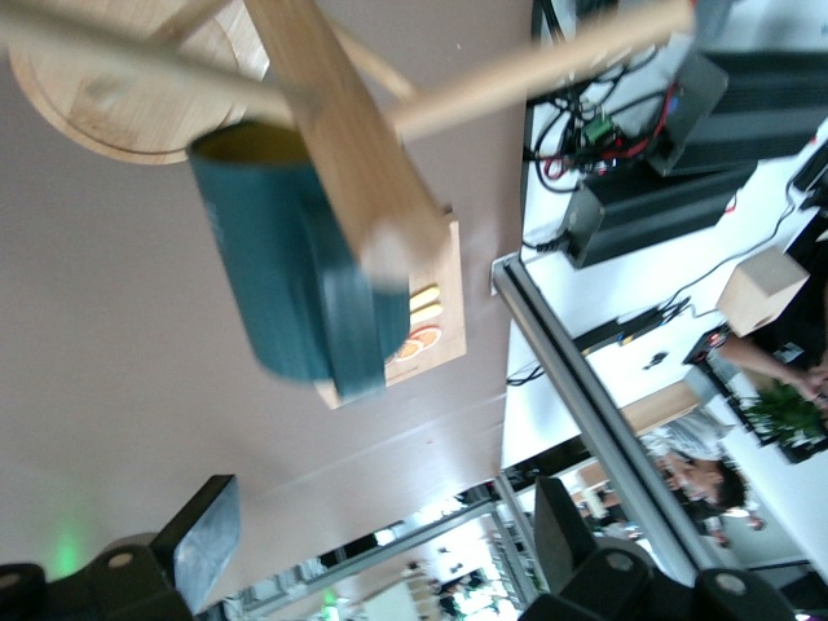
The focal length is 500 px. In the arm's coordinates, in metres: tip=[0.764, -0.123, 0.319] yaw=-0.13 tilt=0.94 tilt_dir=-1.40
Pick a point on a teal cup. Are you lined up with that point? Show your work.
Teal cup: pixel (317, 322)
Where the gripper would land if lowered vertically: (214, 50)
Error right in the image ≈ -0.001 m
Error up in the image ≈ 0.055 m, after correcting for the viewing angle (in raw pixels, the point is below the landing spot)
Image right, in the arm's axes = (cos(yaw), sin(yaw)) = (cos(-0.13), sin(-0.13)) = (0.992, -0.130)
Image up, in the arm's axes = (-sin(yaw), cos(yaw)) = (0.130, 0.992)
Move = error right × image right + error up × image up = -0.001 × (0.992, -0.130) + 0.055 × (0.130, 0.992) = (0.006, 0.055) m
New position = tip + move = (0.764, -0.123) + (0.006, 0.055) = (0.770, -0.068) m
Length of the move = √(0.006² + 0.055²) = 0.055 m
Lined up (within 0.02 m)? 0.055 ≥ 0.02, so no
